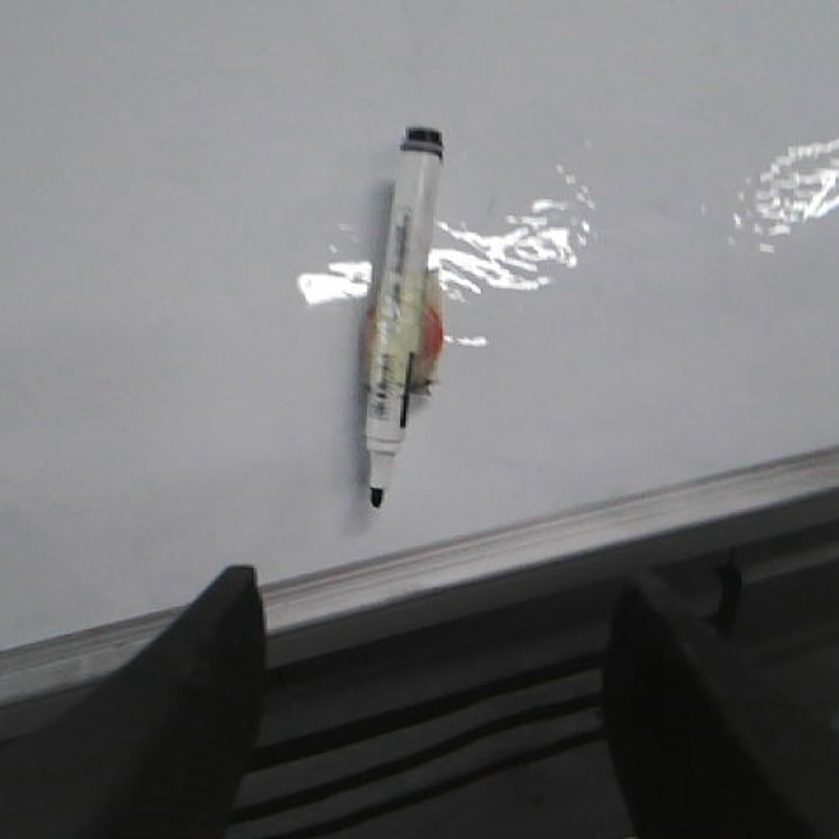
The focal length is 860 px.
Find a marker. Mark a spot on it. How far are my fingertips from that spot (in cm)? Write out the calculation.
Where the fingertips would meet: pixel (436, 629), depth: about 11.6 cm
Marker: pixel (397, 315), depth: about 30.0 cm
Forward = object depth - fingertip depth = 30.0 - 11.6 = 18.4 cm
Right of the fingertips: about -1.4 cm
Down from the fingertips: about -5.7 cm
Total distance = sqrt(forward^2 + right^2 + down^2) = sqrt(18.4^2 + (-1.4)^2 + (-5.7)^2) = 19.3 cm
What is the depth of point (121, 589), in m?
0.31
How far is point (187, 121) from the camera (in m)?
0.30
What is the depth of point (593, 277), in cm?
34.0
